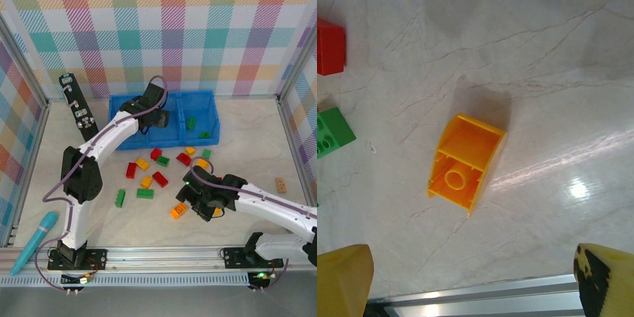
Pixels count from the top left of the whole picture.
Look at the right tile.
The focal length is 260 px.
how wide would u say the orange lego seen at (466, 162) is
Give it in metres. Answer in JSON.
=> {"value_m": 0.032}
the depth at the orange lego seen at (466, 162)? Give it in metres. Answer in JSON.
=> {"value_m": 0.144}
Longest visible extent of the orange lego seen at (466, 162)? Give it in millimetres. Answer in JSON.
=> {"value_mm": 52}
